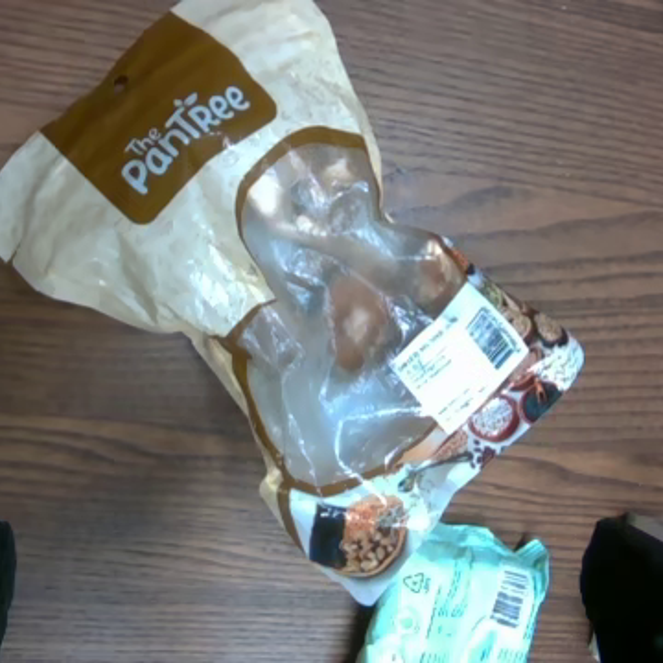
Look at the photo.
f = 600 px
1. The little green packet at pixel <465, 595> left of the hand? (yes/no)
No.
2. Which way does the snack bag at pixel <177, 210> need to move, left or right, to be horizontally centred in the photo?
Right.
3. Which direction, right or left, gets the white barcode label at pixel <461, 358> over to the snack bag at pixel <177, 210>?
Left.
4. Does 60 mm of forward motion undershoot the snack bag at pixel <177, 210>, in terms of where the gripper's fingertips end up? (yes/no)
Yes.
5. In the camera frame, which vertical direction should the end effector take to move away from the little green packet at pixel <465, 595>: up or down?
Up.
